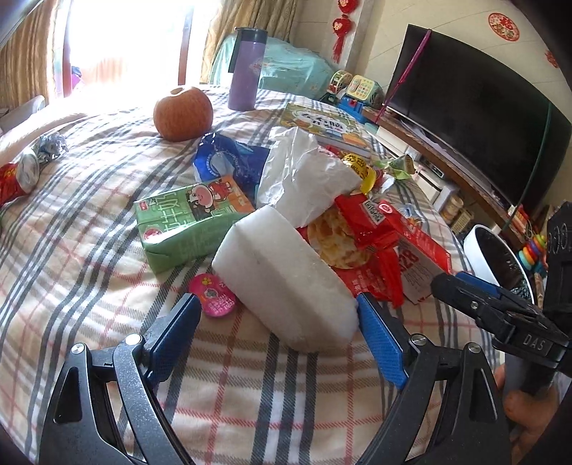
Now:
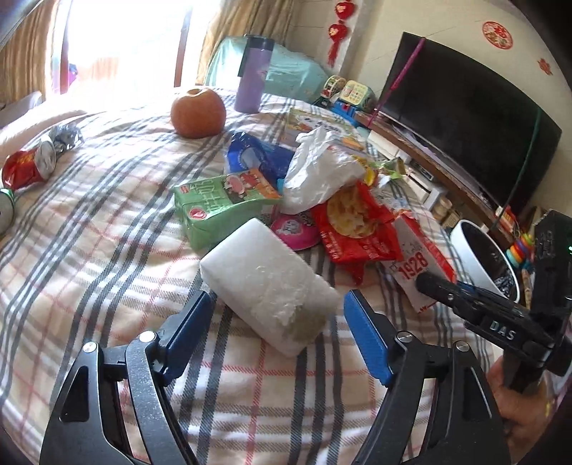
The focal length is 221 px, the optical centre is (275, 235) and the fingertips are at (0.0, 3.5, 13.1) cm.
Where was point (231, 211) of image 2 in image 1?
[193, 230]
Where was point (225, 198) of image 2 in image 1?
[187, 214]
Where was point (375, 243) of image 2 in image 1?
[369, 277]
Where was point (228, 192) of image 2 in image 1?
[193, 206]
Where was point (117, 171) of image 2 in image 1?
[91, 183]
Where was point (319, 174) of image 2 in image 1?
[296, 186]
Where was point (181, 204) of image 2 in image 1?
[138, 223]
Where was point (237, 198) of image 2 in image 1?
[202, 213]
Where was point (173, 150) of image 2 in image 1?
[152, 156]
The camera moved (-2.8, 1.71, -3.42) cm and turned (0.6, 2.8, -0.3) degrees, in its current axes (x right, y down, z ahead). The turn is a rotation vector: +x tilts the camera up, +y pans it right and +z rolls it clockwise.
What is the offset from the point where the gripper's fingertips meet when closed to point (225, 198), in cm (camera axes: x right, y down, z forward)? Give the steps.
Match in image 1: (187, 214)
Lens distortion: small
Corrected for the turn = (187, 214) rotated by (-0.6, -2.8, 0.3) degrees = (174, 215)
Disparity in x = 174 - 225 = -51 px
Pixels from centre = 174 - 275 = -101 px
Depth = (focal length * move right - pixels from centre * move ahead) / disparity = (221 * (-2.8) - (-101) * (-3.42)) / (-51) = (-618.8 - 345.42) / (-51) = -964.22 / (-51) = 18.9 cm
Right of the camera = (x - centre x) * depth / focal length = (225 - 275) * 18.9 / 221 = -4.3 cm
Down from the camera = (y - centre y) * depth / focal length = (198 - 235) * 18.9 / 221 = -3.2 cm
Offset = (right, down, depth) - fingertips = (-4.3, -3.2, 18.9) - (0.0, 3.5, 13.1) = (-4.3, -6.7, 5.8) cm
Between the fingers? no
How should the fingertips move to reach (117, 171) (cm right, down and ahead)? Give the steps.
Match in image 1: (91, 183)
Lens distortion: too large to triangulate
Depth by eye: about 20.2 cm
Right of the camera: about -18.5 cm
Down from the camera: about -7.4 cm
Offset = (right, down, depth) - fingertips = (-18.5, -7.4, 20.2) - (0.0, 3.5, 13.1) = (-18.5, -10.9, 7.1) cm
Between the fingers? no
